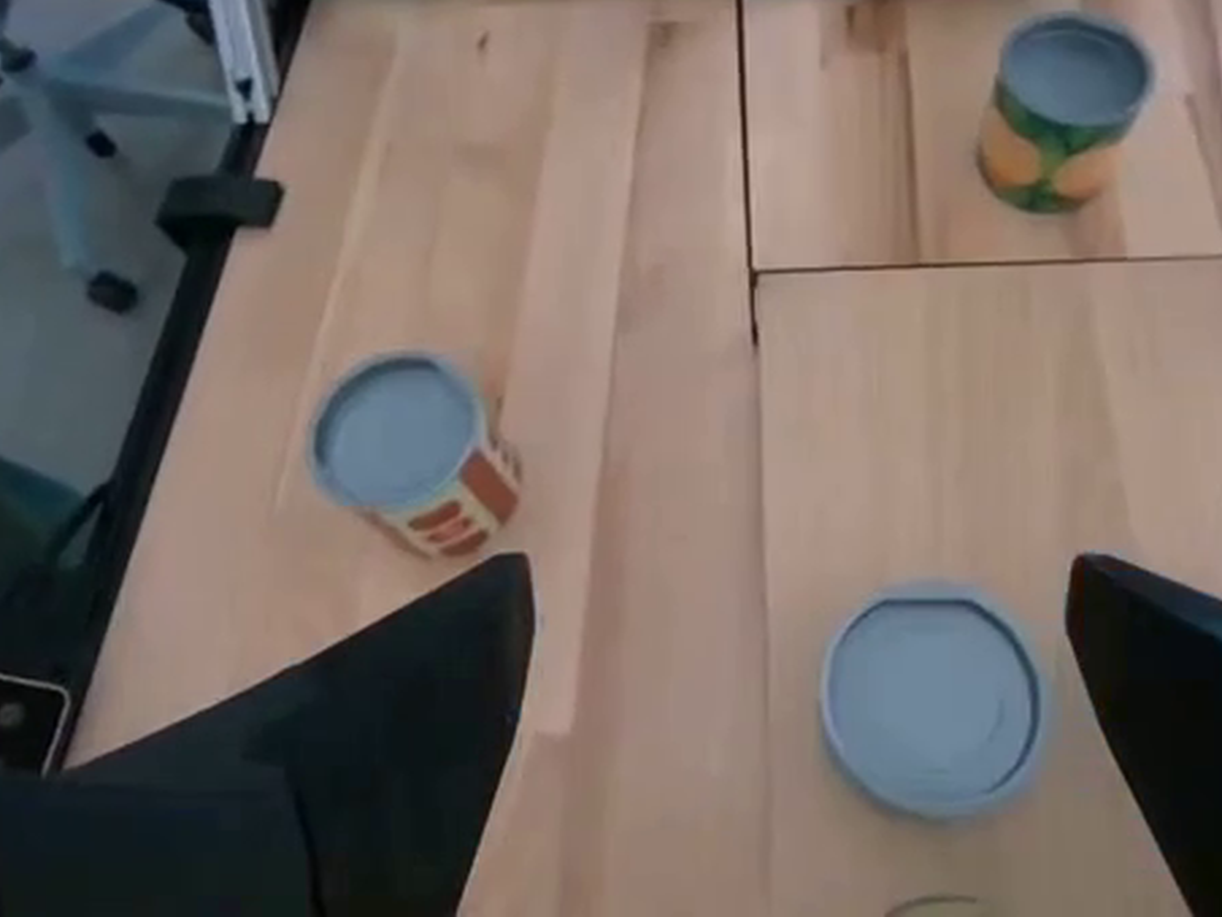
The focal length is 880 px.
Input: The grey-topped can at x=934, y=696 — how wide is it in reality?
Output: around 6.3 centimeters
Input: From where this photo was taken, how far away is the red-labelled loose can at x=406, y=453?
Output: around 31.4 centimeters
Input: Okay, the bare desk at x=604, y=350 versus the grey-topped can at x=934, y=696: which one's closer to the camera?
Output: the grey-topped can
